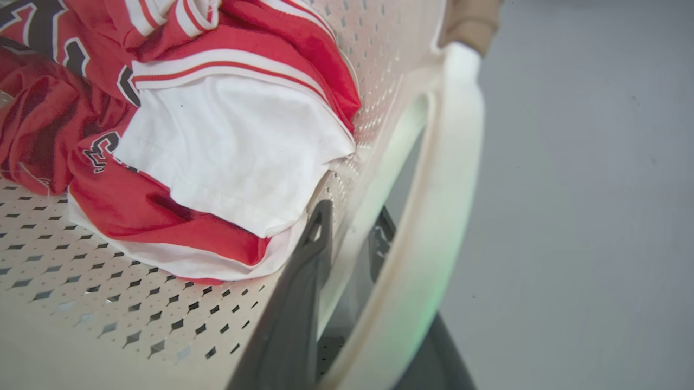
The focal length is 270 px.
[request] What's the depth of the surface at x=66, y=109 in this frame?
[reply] 21 cm
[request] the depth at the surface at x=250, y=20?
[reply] 20 cm
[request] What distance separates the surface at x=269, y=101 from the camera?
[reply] 19 cm
